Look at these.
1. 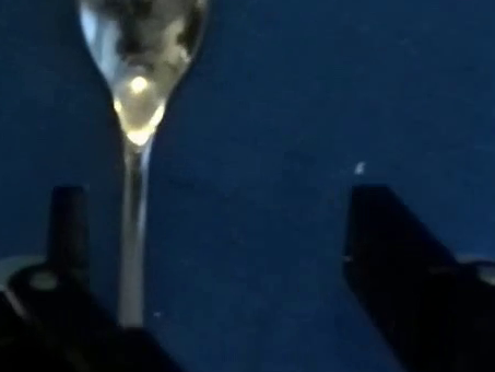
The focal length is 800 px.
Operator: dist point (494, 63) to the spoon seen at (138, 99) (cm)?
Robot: 8.7 cm
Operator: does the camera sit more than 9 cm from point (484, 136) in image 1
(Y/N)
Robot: Y
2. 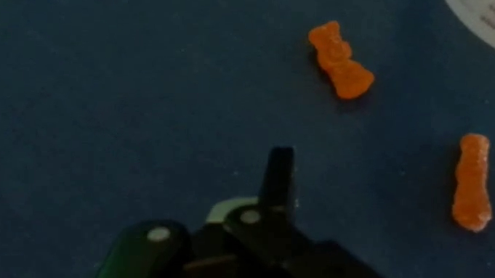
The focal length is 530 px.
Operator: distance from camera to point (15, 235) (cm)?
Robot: 18.6 cm
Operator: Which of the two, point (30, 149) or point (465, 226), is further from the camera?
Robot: point (30, 149)
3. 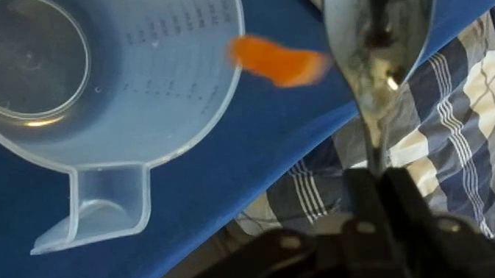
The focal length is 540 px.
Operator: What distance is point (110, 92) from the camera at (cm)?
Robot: 35.3 cm
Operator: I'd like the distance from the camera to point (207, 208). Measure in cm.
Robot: 40.7 cm
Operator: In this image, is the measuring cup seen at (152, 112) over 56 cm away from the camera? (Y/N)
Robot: N
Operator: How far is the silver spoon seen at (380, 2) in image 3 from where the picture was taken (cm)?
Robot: 16.2 cm
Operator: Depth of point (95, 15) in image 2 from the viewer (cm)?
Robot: 20.0 cm
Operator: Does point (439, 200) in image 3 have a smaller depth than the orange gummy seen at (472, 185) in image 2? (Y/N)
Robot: N
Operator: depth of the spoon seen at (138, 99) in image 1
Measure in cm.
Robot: 19.9 cm
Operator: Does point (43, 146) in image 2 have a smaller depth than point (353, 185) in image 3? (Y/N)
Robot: N
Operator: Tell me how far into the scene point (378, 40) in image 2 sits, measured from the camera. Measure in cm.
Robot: 18.4 cm
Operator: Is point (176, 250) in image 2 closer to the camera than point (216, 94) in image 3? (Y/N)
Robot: Y
